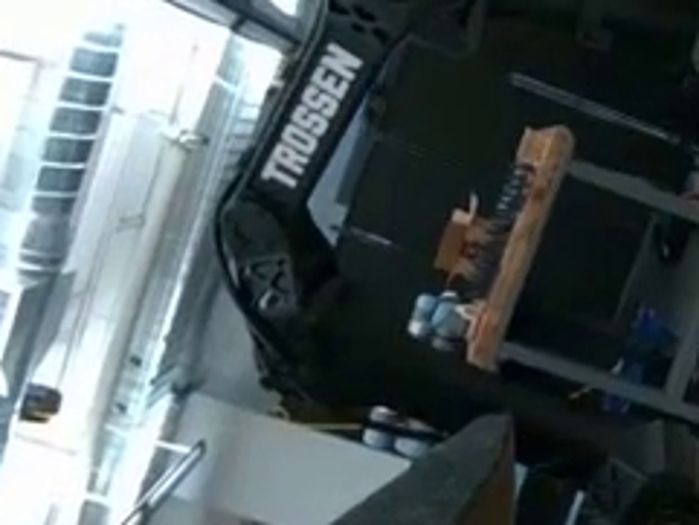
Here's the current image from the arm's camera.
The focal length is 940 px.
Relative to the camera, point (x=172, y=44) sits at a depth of 4.7 meters.
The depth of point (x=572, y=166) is 2.6 meters.
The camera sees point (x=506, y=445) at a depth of 0.1 meters.
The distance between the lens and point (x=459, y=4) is 0.5 meters.
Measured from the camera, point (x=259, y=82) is 5.1 meters away.
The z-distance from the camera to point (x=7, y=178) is 4.1 meters.
